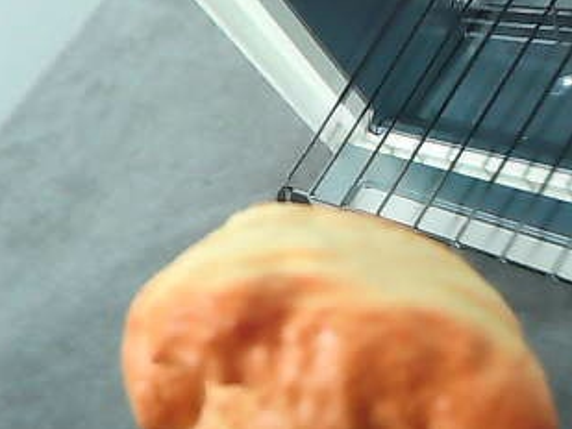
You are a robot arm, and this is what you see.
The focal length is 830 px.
straight-line distance the surface at (273,326) to the surface at (537,306) ... 32.9 cm
bread (x, y) ... (335,418)
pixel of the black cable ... no black cable in view
